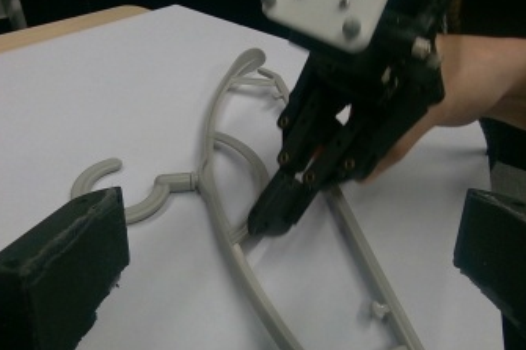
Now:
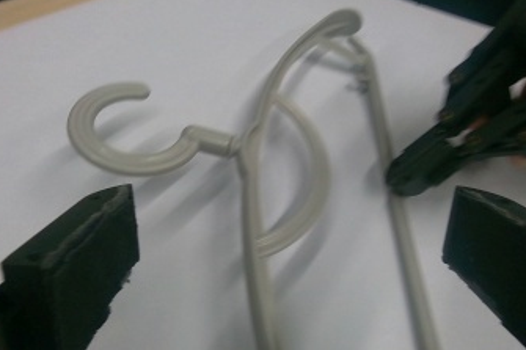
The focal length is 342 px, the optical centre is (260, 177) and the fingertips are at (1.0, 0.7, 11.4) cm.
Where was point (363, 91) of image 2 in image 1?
[277, 107]
